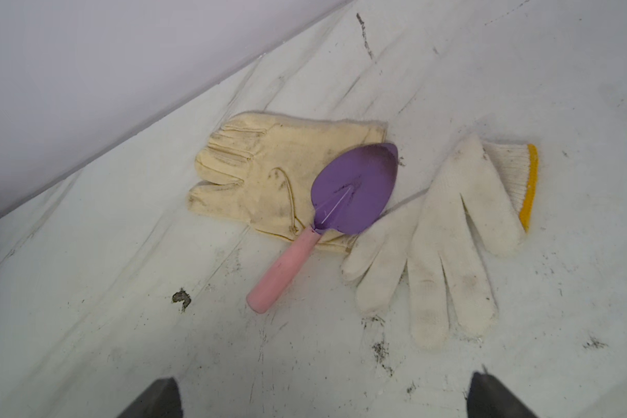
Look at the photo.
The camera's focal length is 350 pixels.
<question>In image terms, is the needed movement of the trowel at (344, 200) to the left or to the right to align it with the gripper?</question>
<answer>left</answer>
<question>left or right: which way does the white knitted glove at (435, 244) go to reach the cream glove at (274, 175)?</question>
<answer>left</answer>
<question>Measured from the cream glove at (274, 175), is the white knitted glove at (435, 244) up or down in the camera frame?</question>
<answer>down</answer>
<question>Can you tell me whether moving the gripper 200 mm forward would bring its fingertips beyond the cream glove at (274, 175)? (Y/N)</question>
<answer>N</answer>
